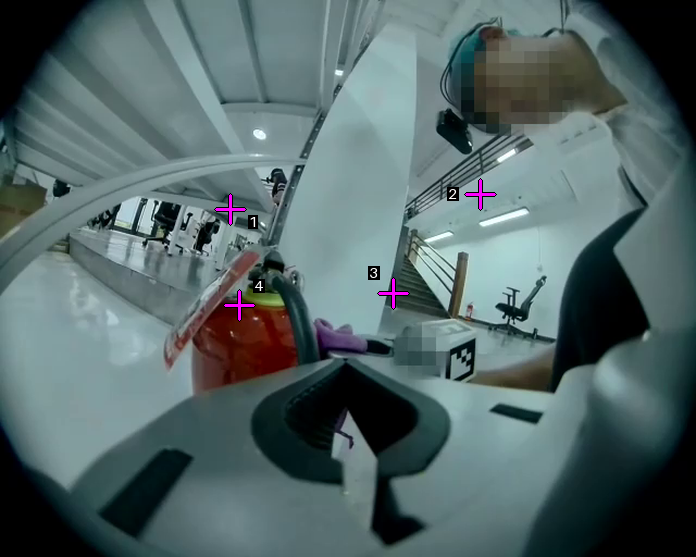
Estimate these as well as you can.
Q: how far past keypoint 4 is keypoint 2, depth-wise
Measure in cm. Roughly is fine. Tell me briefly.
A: The front-to-back separation from keypoint 4 back to keypoint 2 is 231 centimeters.
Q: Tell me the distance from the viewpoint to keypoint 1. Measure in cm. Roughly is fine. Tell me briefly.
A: Seen from the camera, keypoint 1 lies at a depth of 36 centimeters.
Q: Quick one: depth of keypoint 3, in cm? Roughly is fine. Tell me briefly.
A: From where the picture was taken, keypoint 3 is about 239 centimeters away.
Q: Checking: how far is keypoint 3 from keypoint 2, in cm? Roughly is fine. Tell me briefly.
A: The vector from keypoint 3 to keypoint 2 has a length of 261 centimeters.
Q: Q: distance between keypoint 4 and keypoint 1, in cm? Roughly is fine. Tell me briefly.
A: The actual distance between keypoint 4 and keypoint 1 is close to 39 centimeters.
